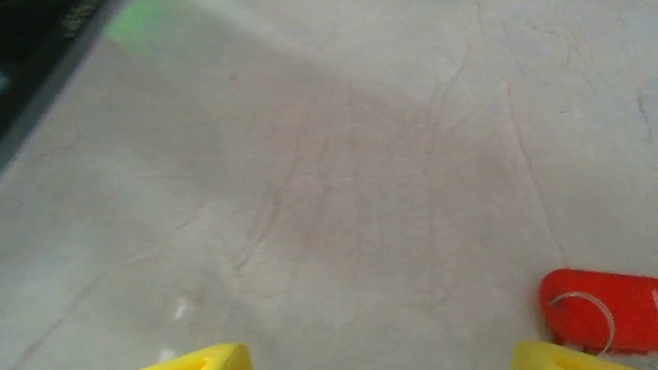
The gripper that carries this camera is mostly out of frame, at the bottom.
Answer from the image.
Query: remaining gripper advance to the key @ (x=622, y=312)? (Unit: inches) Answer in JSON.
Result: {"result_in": 1.2}
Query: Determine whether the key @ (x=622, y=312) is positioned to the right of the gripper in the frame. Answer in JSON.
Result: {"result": true}
